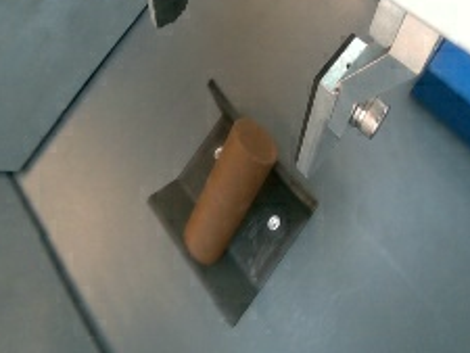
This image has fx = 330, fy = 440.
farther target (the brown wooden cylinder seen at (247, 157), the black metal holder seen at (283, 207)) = the black metal holder
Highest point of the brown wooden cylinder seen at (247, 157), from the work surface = 4 in
